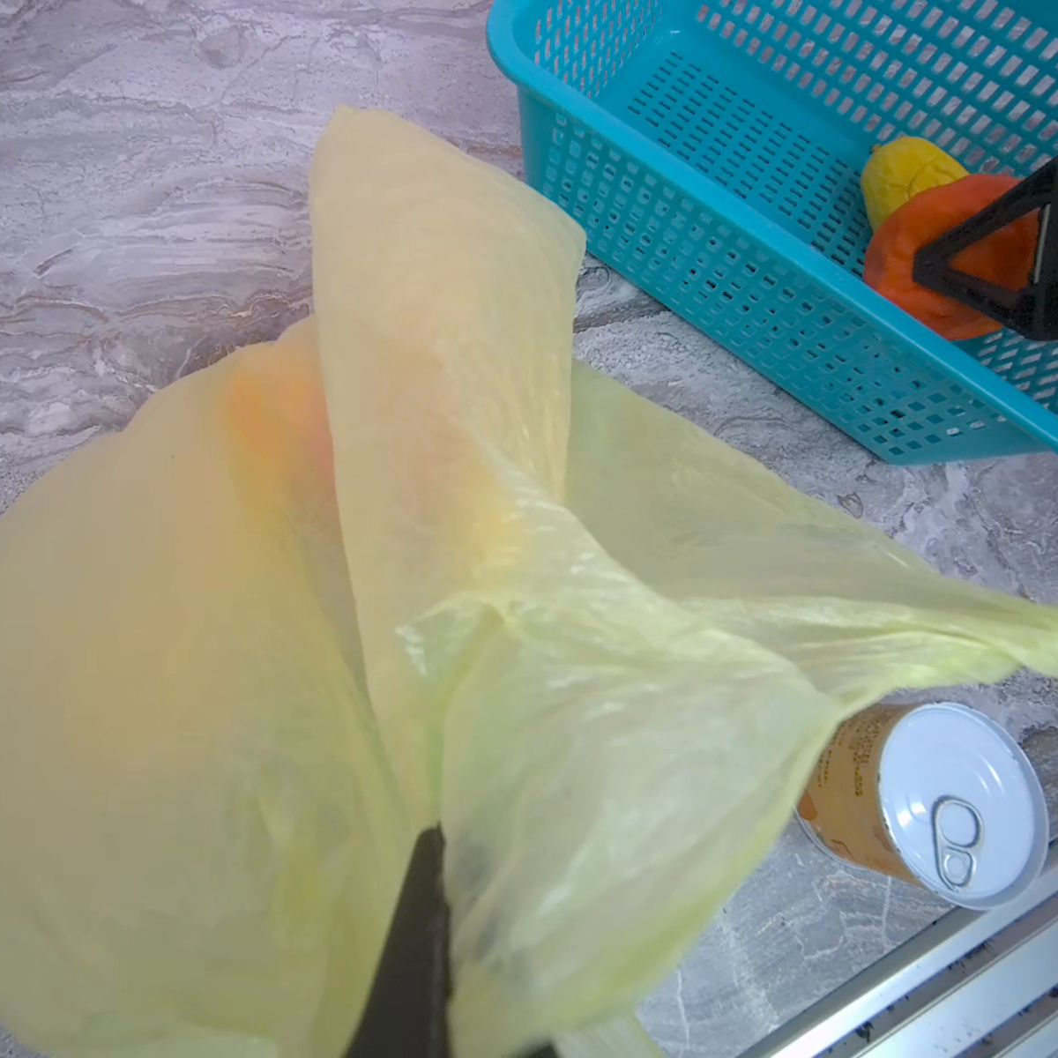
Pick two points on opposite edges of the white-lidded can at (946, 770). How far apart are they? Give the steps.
Physical size ≈ 7.5 cm
Endpoints: (903, 879), (971, 709)
Size in pixels = √((971 - 903)² + (879 - 709)²) = 183 px
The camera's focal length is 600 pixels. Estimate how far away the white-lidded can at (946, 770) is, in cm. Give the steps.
Depth = focal length × physical size / size in pixels = 600 × 7.5 / 183 = 24.6 cm
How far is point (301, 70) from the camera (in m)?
0.398
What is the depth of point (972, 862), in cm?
24.5
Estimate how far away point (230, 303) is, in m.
0.348
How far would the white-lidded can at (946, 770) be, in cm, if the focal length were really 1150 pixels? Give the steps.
Depth = focal length × physical size / size in pixels = 1150 × 7.5 / 183 = 47.1 cm
